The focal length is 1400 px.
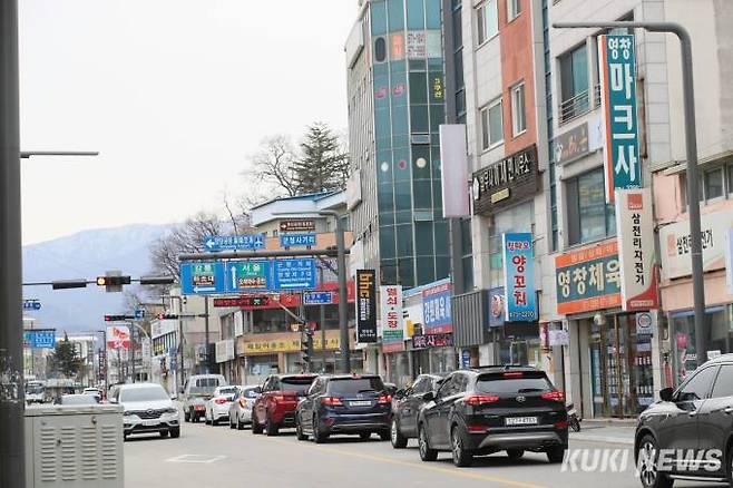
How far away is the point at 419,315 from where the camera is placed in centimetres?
5659

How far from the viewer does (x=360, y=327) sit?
5838 cm

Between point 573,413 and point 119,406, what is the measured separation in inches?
767

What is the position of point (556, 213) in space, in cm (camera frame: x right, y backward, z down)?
(537, -3959, -87)

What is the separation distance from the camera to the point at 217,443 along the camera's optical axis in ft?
115

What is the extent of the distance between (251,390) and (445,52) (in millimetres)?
14397

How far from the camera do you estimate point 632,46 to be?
32062 millimetres

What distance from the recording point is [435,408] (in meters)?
24.2

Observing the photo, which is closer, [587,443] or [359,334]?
[587,443]

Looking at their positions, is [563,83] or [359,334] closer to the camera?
[563,83]

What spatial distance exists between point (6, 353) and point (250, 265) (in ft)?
169

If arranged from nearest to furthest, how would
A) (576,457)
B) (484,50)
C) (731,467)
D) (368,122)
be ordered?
(731,467) → (576,457) → (484,50) → (368,122)

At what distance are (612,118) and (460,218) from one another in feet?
60.9

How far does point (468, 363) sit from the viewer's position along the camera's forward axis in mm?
47750

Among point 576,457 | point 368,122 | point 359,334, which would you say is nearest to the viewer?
point 576,457

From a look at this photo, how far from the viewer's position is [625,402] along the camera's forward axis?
3588cm

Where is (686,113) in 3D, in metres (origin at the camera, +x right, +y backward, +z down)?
(5.58, -24.41, -2.28)

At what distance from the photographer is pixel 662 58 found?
110 ft

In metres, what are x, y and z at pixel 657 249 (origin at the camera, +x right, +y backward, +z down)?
(6.83, -32.84, 0.12)

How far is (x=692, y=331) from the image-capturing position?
1242 inches

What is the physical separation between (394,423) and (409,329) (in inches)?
1122

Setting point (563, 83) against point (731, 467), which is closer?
point (731, 467)

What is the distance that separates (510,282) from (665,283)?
8.98 m
